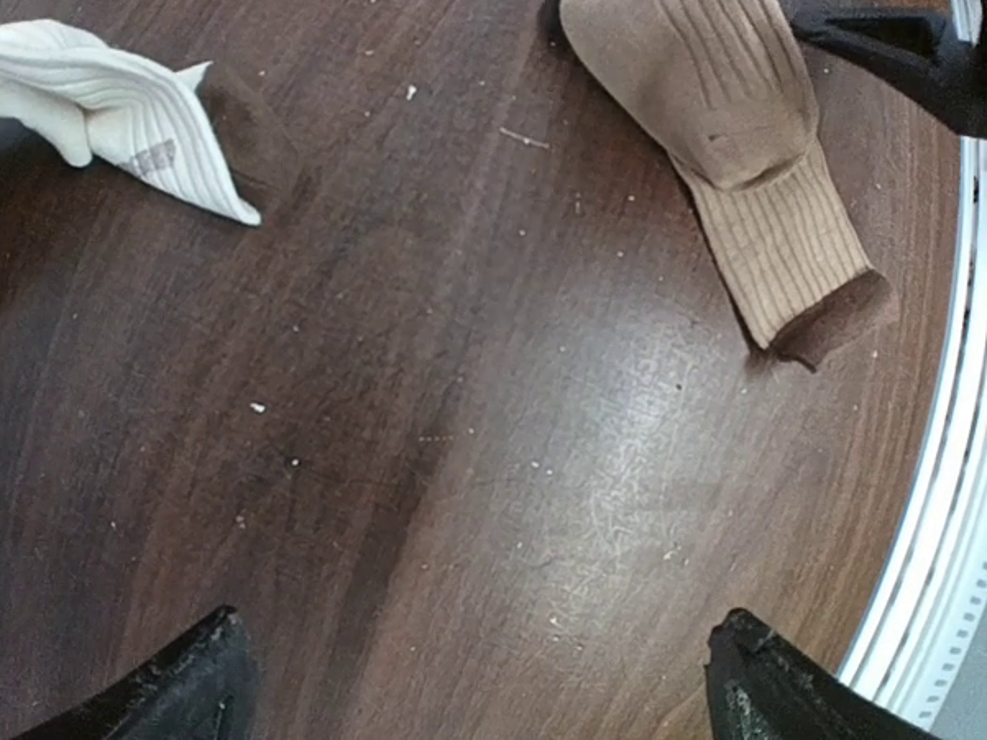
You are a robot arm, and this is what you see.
After rotating this photo by 180 degrees, is the tan ribbed sock near (x=697, y=58) to the right or left of the pale whitish cuff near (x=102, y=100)?
Left.

If this photo were mirrored horizontally, on which side of the gripper would the tan ribbed sock near (x=697, y=58) appear, right or left?
Left.

Say someone nudges the pale whitish cuff straight away from the middle of the picture. Would it slide left or right?
Left.

